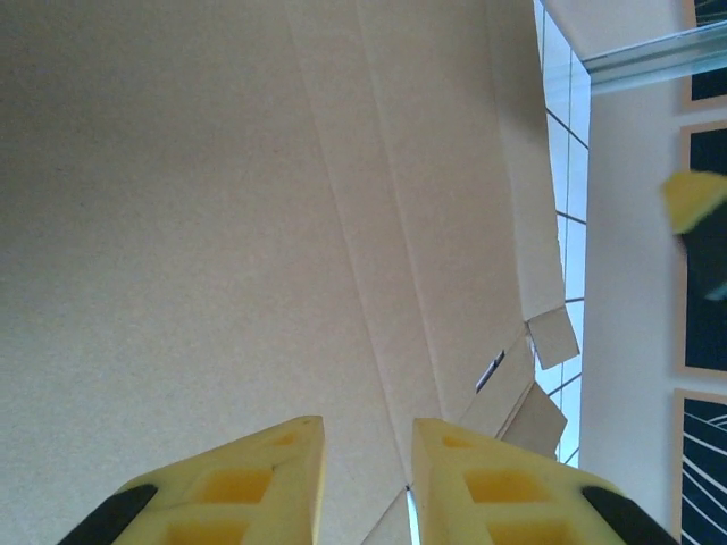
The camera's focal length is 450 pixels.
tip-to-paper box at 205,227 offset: left 5.9 centimeters, up 1.5 centimeters and forward 8.5 centimeters
